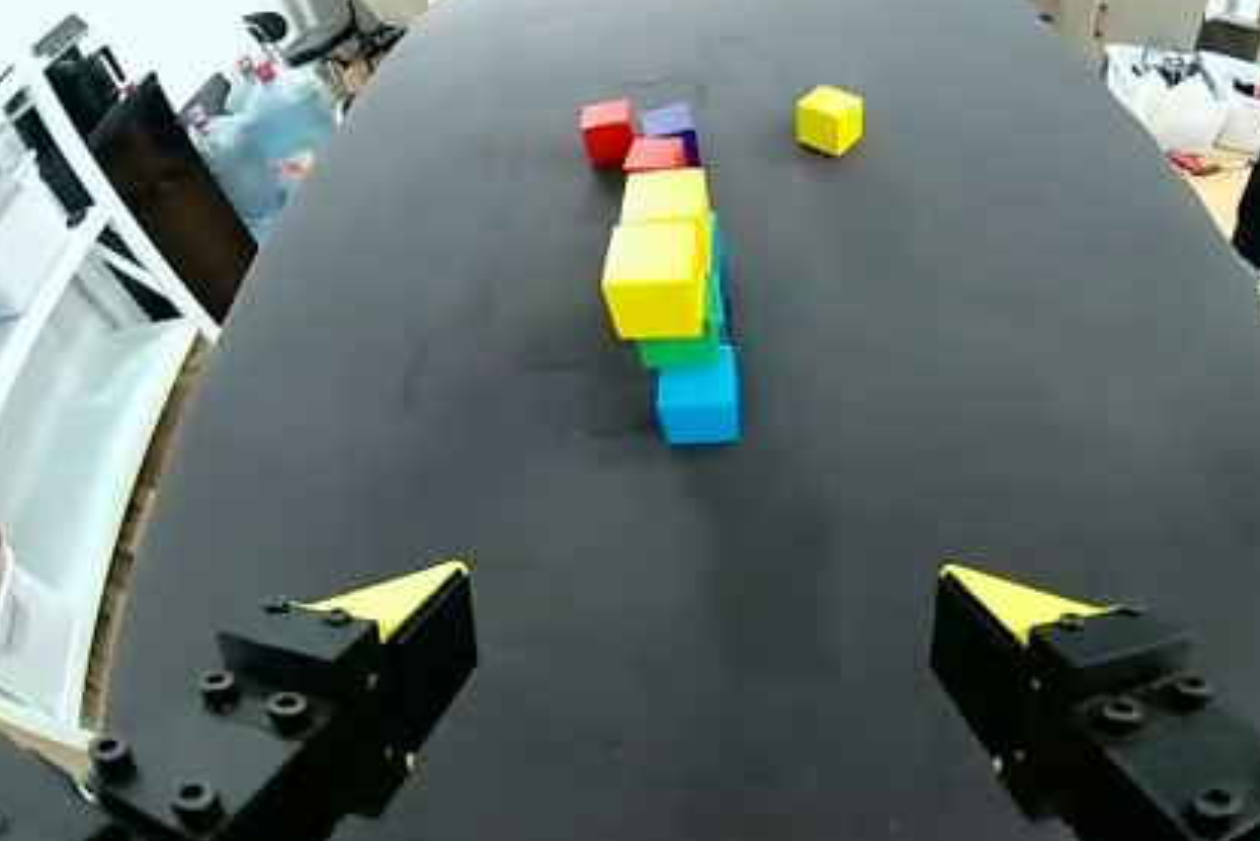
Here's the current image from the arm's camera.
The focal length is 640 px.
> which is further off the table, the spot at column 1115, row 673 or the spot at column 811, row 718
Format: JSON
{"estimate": "spot at column 1115, row 673"}
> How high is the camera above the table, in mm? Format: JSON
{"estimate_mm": 236}
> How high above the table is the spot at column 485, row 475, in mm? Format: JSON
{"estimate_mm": 0}
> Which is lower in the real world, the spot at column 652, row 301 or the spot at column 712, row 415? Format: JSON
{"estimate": "spot at column 712, row 415"}
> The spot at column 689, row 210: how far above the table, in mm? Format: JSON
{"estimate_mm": 89}
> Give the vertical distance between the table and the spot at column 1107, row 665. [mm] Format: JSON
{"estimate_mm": 160}
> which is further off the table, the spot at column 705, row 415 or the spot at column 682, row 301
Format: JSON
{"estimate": "spot at column 682, row 301"}
